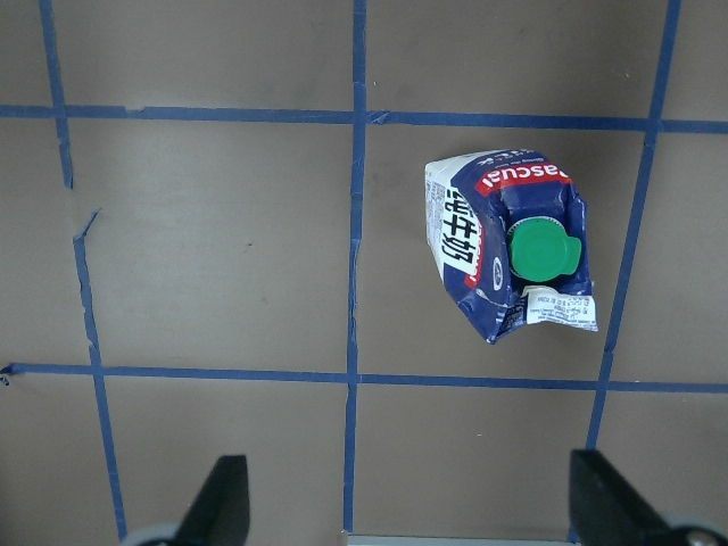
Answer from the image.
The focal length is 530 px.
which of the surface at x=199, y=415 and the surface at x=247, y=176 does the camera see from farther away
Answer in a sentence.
Comparing how far the surface at x=199, y=415 and the surface at x=247, y=176 are from the camera, the farther is the surface at x=199, y=415.

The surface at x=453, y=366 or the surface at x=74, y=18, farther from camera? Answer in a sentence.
Between the surface at x=74, y=18 and the surface at x=453, y=366, the one that lies farther from the camera is the surface at x=453, y=366.

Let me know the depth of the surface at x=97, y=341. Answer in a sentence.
From the lens, the surface at x=97, y=341 is about 49.5 cm away.

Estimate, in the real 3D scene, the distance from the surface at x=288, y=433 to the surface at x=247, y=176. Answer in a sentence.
As the crow flies, the surface at x=288, y=433 to the surface at x=247, y=176 is 25.4 cm.

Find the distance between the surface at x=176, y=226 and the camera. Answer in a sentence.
From the viewpoint of this photo, the surface at x=176, y=226 is 45.8 cm away.

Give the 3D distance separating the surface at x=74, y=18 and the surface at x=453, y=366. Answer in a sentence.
Taking depth into account, the surface at x=74, y=18 and the surface at x=453, y=366 are 42.9 cm apart.

